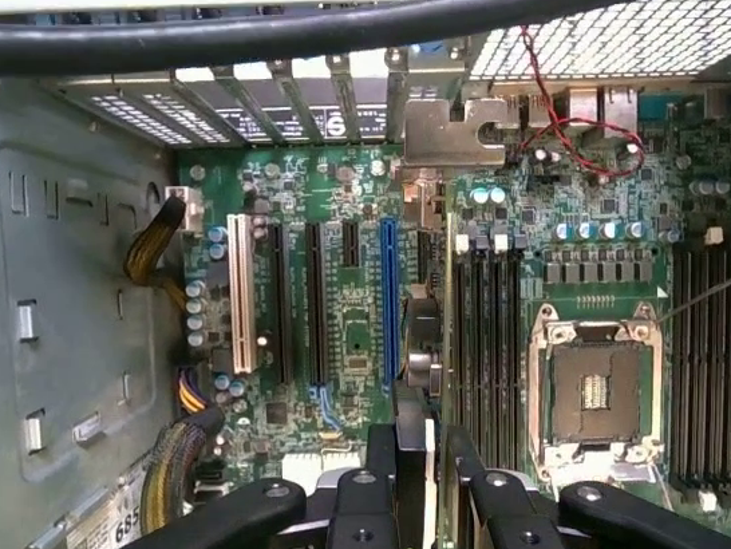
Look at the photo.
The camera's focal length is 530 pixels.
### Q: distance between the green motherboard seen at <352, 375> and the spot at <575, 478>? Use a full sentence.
In the real scene, the green motherboard seen at <352, 375> and the spot at <575, 478> are separated by 5.4 in, point to point.

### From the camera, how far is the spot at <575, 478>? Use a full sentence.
The camera's distance to the spot at <575, 478> comes out to 11.3 in.

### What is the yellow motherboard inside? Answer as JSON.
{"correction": "the motherboard is green, not yellow", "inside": "a metal computer case"}

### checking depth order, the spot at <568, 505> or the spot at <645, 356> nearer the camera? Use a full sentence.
Looking at the spot at <568, 505> and the spot at <645, 356>, the camera sits closer to the spot at <568, 505>.

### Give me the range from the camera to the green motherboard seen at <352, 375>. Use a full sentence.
The range from the camera to the green motherboard seen at <352, 375> is 11.7 in.

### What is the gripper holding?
It is holding a thin card, seen edge-on, with a metal bracket at its far end.

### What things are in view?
An open computer case with a green motherboard, expansion slots, a CPU socket, cables, and a black gripper with a thin card that has a metal bracket.

